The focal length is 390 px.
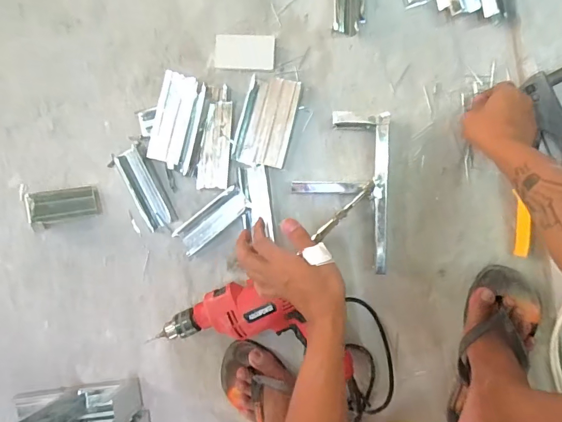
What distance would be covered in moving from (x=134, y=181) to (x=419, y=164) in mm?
459

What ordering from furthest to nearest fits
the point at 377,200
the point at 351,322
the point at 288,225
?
the point at 351,322 > the point at 377,200 > the point at 288,225

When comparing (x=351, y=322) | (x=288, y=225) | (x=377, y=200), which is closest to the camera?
(x=288, y=225)

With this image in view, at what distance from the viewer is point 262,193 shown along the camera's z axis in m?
0.622

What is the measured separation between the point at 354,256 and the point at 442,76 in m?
0.307

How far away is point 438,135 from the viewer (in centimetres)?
60.0

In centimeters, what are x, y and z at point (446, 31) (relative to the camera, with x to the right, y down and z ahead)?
(25.0, -27.0, 58.8)

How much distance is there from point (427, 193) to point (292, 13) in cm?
35.7

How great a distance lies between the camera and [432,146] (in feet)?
1.983

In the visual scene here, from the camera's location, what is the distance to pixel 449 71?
1.939 feet

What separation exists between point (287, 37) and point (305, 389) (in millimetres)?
510

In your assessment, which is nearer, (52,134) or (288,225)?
(288,225)

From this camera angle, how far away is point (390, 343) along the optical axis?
613 millimetres

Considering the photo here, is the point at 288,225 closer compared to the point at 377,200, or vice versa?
the point at 288,225

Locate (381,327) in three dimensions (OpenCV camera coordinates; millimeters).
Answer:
(160, 185, 617)

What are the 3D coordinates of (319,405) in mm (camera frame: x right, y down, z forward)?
(37, 184, 370)

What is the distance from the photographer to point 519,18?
0.556 m

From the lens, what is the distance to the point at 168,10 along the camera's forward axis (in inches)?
24.84

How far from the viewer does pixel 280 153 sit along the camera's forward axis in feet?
2.019

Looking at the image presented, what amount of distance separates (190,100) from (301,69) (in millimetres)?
182

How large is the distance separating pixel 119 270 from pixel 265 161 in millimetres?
326

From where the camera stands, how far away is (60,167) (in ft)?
2.130

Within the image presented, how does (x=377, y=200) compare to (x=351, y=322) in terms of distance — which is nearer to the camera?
(x=377, y=200)
